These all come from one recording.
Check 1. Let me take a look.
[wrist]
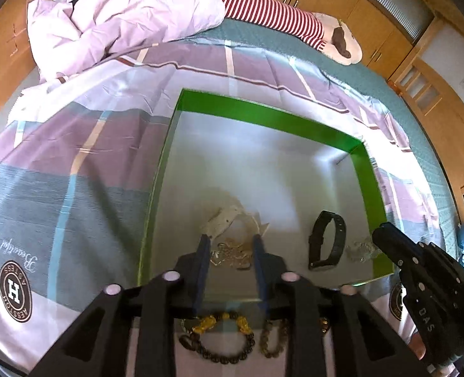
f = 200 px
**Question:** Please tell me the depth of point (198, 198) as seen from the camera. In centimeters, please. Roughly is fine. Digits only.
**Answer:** 22

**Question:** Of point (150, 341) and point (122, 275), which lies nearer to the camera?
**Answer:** point (150, 341)

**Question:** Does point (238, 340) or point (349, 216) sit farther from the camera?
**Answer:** point (349, 216)

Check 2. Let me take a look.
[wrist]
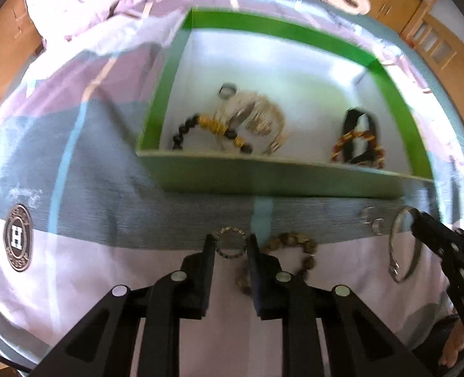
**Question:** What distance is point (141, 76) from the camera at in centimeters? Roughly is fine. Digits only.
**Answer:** 20

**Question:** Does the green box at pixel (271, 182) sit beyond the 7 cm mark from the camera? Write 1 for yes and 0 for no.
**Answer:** 1

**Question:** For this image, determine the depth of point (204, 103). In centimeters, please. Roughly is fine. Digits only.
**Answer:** 19

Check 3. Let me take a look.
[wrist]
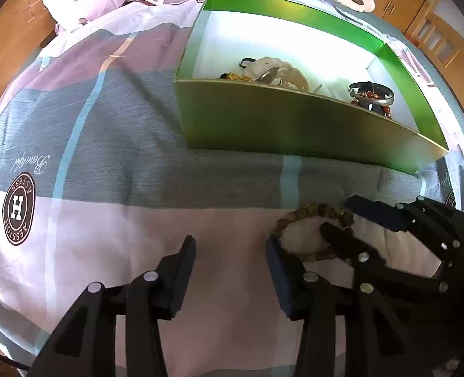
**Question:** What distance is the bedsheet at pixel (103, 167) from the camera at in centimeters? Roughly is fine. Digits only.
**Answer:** 14

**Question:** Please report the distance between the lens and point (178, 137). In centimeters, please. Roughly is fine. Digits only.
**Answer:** 15

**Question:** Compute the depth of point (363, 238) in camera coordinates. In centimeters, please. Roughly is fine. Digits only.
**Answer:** 14

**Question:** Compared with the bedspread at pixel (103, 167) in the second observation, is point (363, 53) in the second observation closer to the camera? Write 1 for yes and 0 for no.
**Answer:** 0

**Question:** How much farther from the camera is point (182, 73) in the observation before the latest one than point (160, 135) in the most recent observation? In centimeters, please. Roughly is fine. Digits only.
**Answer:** 3

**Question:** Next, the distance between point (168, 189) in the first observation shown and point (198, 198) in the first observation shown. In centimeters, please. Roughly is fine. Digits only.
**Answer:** 4

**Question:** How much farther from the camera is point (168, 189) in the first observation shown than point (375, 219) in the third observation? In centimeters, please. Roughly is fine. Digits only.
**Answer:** 9

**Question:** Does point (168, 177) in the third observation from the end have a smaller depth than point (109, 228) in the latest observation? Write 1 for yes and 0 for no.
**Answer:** 0

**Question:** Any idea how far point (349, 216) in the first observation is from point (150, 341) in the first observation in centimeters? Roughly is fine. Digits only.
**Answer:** 31

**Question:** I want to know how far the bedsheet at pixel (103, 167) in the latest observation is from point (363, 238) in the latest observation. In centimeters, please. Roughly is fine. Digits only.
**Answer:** 24

